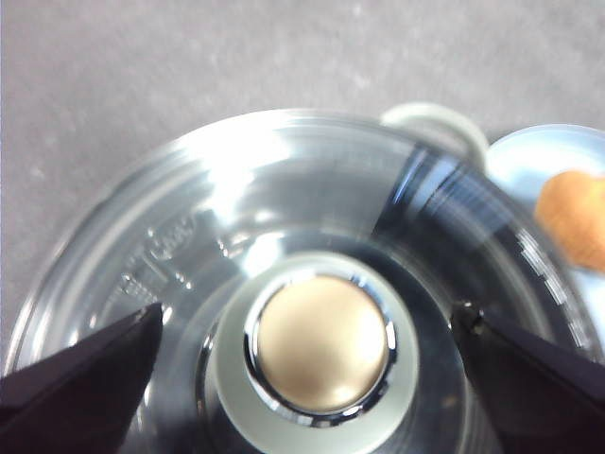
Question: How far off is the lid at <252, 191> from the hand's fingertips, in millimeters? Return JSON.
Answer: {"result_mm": 118}

